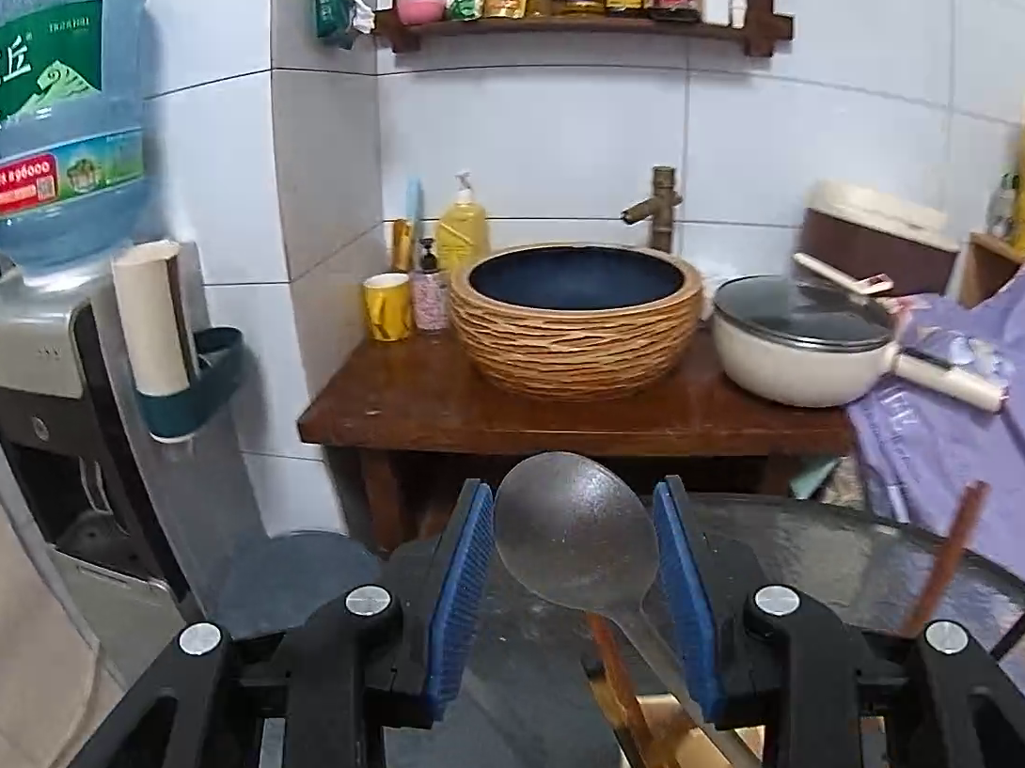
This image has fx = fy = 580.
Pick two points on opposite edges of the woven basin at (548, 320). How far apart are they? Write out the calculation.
Actual size ≈ 34.6 cm
Edges: (454, 322), (697, 322)
Size in pixels = 697 - 454 = 243 px
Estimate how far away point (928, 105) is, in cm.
98.2
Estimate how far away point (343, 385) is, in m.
0.851
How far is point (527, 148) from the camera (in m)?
1.052
